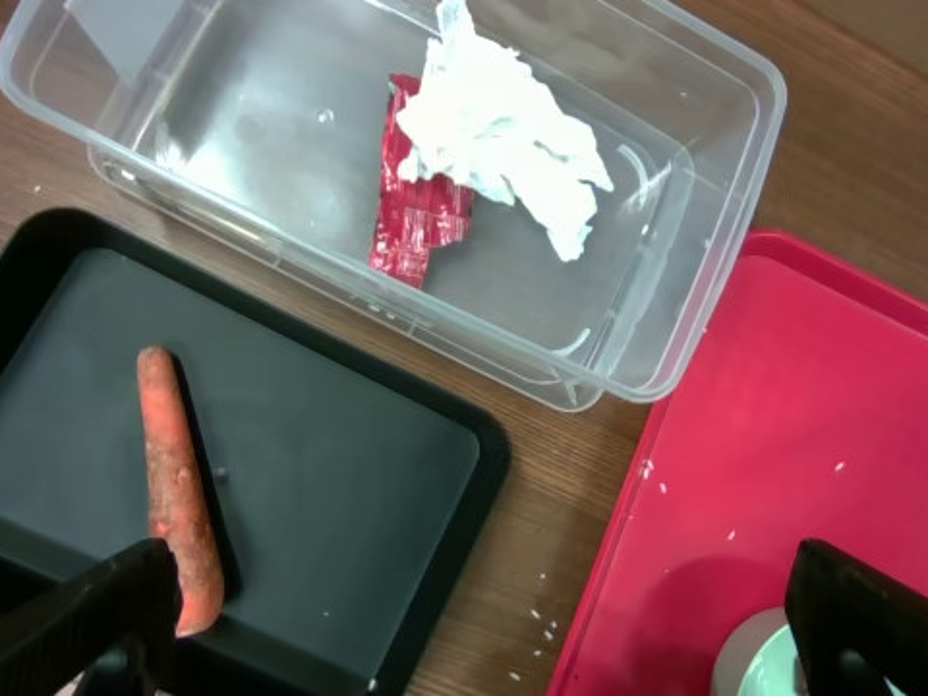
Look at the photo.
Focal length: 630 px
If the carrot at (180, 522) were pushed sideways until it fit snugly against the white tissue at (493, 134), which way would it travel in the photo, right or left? right
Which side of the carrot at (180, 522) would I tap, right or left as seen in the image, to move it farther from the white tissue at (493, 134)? right
